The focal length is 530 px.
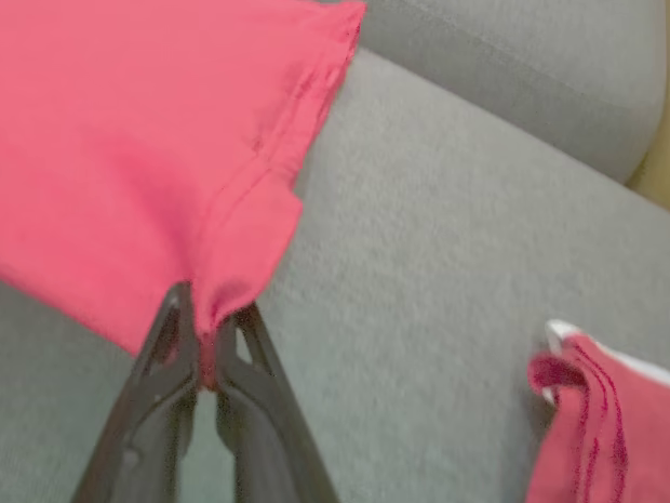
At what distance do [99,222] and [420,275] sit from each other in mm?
150

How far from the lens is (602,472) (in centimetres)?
19.6

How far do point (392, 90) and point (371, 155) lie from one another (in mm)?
64

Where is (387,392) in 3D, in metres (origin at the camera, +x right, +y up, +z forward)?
(0.019, -0.053, 0.212)

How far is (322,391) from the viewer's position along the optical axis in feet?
0.658

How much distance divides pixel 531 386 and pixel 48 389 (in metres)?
0.192

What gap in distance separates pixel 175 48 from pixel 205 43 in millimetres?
18

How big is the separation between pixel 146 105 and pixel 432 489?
17.1 cm

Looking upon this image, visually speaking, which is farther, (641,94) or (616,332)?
(641,94)

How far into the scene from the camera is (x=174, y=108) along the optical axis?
0.186 meters

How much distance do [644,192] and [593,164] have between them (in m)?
0.062

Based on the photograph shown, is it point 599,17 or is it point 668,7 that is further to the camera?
point 668,7

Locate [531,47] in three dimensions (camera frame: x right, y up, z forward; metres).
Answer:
(0.148, 0.159, 0.461)

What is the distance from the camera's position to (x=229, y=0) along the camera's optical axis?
10.83 inches

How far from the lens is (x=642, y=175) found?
0.541 m

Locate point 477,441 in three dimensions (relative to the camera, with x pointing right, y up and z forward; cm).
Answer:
(5.2, -7.2, 22.0)

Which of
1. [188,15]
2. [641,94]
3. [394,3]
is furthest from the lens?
[641,94]

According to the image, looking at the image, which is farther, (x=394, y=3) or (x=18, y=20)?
(x=394, y=3)

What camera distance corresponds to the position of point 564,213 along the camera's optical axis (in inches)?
12.69

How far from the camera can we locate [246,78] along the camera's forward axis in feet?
0.742

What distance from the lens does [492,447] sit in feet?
0.728

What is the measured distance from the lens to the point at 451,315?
0.801 ft

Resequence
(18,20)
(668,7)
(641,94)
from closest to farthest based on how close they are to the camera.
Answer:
(18,20)
(641,94)
(668,7)
